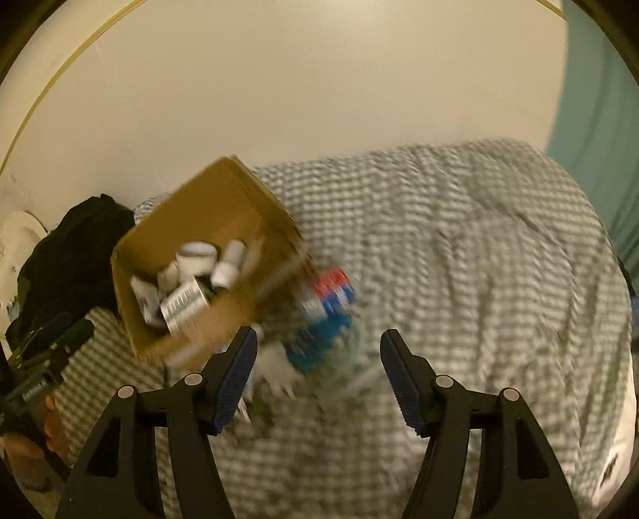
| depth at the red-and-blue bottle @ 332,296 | 13.7 inches. |
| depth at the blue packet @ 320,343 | 13.5 inches. |
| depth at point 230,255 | 15.0 inches. |
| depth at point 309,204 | 18.0 inches. |
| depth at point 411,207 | 16.1 inches. |
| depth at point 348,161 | 18.6 inches. |
